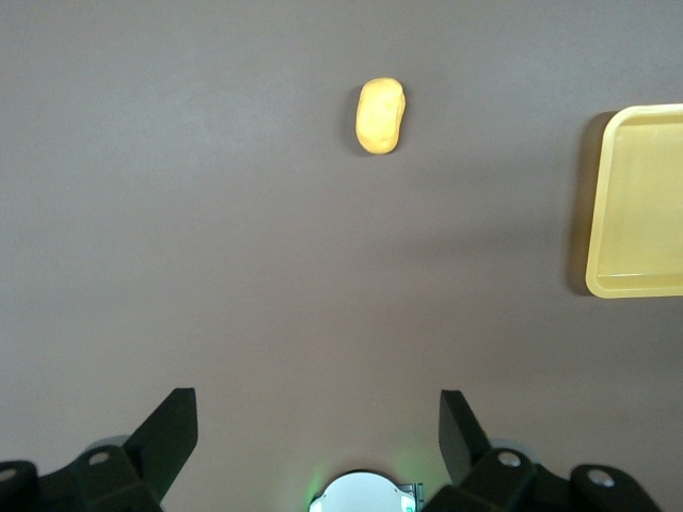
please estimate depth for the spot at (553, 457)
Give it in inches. 26.7in
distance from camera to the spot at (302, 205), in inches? 23.0in
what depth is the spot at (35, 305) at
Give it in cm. 63.4cm
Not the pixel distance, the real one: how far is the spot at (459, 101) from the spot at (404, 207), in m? 0.155m
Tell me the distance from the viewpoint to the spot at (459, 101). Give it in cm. 54.4cm
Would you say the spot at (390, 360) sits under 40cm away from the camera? No
